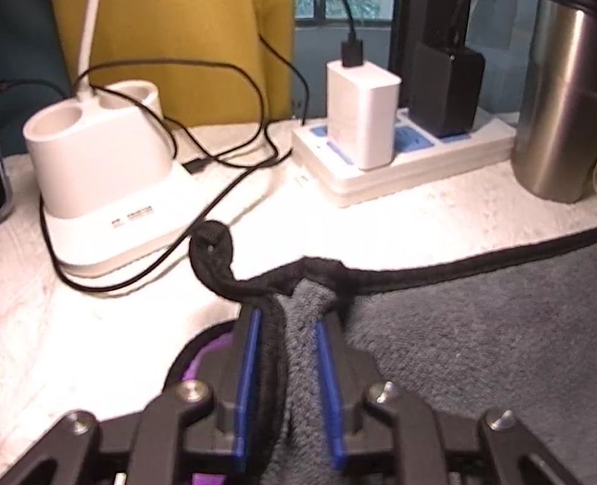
**Question:** How far back from the lens is point column 590, row 113? Round it. Say it as you would aloud.
**Answer:** twenty centimetres

**Question:** Would you say point column 258, row 173 or point column 378, row 128 is farther from the camera?
**Answer:** point column 258, row 173

**Question:** How far from the camera would you say point column 578, row 134 is? Round it. Say it as you would aloud.
**Answer:** twenty-one centimetres

